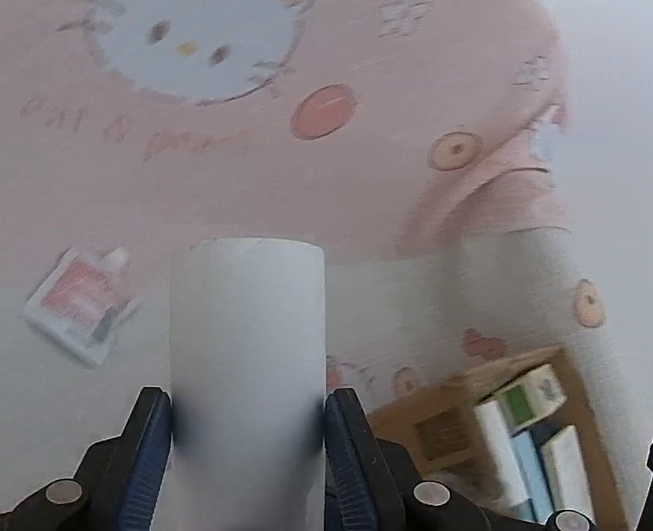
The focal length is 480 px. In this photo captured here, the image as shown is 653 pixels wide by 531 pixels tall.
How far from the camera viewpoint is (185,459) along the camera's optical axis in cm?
11.4

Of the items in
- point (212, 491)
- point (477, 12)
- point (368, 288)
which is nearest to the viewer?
point (212, 491)

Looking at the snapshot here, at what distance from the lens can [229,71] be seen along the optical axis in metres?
0.375

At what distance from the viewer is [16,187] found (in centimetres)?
30.4

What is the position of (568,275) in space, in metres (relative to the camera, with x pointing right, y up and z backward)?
(0.303, -0.011, -0.550)

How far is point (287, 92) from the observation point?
0.424 meters

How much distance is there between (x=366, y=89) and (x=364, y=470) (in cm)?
44.1

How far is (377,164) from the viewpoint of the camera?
555 mm

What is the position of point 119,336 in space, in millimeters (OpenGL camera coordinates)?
(-157, -54, -342)

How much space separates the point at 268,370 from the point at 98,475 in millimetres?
48

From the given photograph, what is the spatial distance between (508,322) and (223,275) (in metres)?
0.540

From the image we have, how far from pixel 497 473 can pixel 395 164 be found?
387 millimetres

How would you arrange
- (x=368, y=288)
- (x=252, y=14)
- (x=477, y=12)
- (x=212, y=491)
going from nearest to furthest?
1. (x=212, y=491)
2. (x=252, y=14)
3. (x=477, y=12)
4. (x=368, y=288)

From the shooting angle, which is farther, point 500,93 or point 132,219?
point 500,93

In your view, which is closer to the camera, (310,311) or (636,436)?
(310,311)

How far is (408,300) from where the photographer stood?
0.646 meters

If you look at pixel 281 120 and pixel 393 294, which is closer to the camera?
pixel 281 120

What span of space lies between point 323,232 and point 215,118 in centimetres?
21.3

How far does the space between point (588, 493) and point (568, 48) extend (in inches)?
24.09

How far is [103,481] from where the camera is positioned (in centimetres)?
7.8

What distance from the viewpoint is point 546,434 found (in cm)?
45.3

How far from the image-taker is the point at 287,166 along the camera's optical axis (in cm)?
48.7

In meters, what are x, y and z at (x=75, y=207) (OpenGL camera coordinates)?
(-0.200, 0.048, -0.349)
